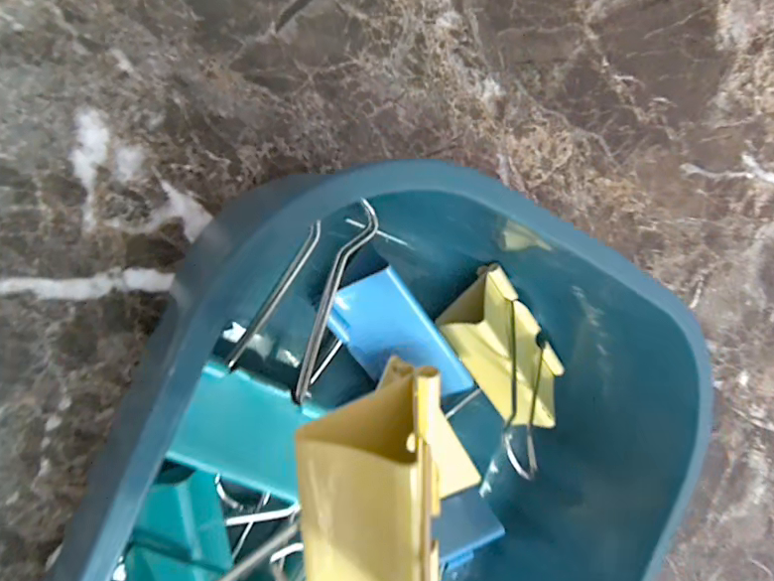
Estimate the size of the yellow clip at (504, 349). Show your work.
Physical span ~ 5.3 cm
Edge pixels: (465, 291), (554, 423)
Span in the image = sqrt((554 - 465)**2 + (423 - 291)**2) = 159 px
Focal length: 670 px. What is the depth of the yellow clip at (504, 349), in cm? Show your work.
Depth = focal length * physical span / span in the image = 670 * 5.3 / 159 = 22.3 cm
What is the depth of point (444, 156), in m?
0.21
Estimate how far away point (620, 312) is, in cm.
19.6
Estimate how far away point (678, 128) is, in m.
0.26
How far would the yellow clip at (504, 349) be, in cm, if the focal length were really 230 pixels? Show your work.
Depth = focal length * physical span / span in the image = 230 * 5.3 / 159 = 7.7 cm
